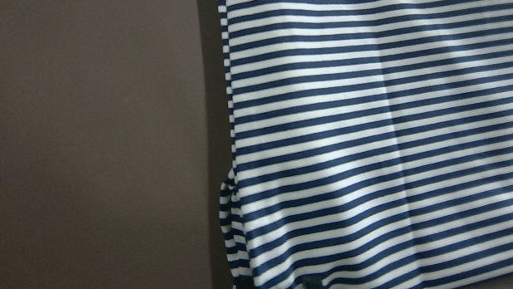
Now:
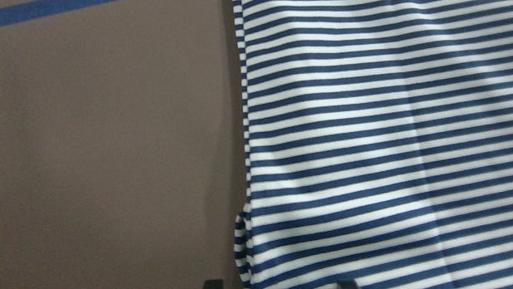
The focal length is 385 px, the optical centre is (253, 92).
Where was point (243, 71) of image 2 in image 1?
moved
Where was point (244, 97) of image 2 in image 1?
moved
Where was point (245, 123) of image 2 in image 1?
moved
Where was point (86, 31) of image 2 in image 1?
out of view
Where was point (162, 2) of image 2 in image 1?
out of view
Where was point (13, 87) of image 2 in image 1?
out of view
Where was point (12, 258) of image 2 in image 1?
out of view
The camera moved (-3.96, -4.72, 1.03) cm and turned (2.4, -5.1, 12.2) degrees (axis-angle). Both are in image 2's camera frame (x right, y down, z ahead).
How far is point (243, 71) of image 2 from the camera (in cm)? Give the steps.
Match in image 1: it moved, so can't triangulate
Depth ≈ 18.4 cm
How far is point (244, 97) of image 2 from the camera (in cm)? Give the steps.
Match in image 1: it moved, so can't triangulate
Depth ≈ 18.2 cm
